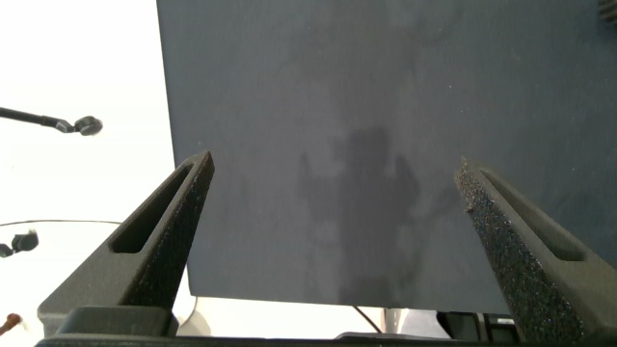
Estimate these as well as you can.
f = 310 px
Q: What distance is pixel column 577, row 216 from the camera at?
(A) 111.0 centimetres
(B) 206.4 centimetres
(C) 32.1 centimetres
(D) 59.7 centimetres
A: C
Q: Which of these is closer to the viewer: pixel column 369, row 42 or pixel column 559, row 320?
(A) pixel column 369, row 42
(B) pixel column 559, row 320
A: B
Q: Between pixel column 367, row 270 and pixel column 369, row 42, how far is it?
(A) 13.0 centimetres
(B) 25.6 centimetres
A: B
Q: Using depth, how far is pixel column 574, row 75 from pixel column 577, row 216?
(A) 8.0 centimetres
(B) 14.3 centimetres
A: B
Q: Which is the closer of the two, pixel column 188, row 60 or pixel column 574, row 75?
(A) pixel column 574, row 75
(B) pixel column 188, row 60
A: A
Q: how far is it pixel column 559, row 320 to pixel column 188, row 60
(A) 112.6 centimetres
(B) 39.3 centimetres
(C) 66.5 centimetres
A: B
Q: Checking: how far is pixel column 281, row 223 from my camera right now?
(A) 18.2 centimetres
(B) 37.8 centimetres
A: B
Q: What's the distance to pixel column 367, row 270 from the camera position?
(A) 10.2 centimetres
(B) 19.4 centimetres
(C) 36.9 centimetres
A: C
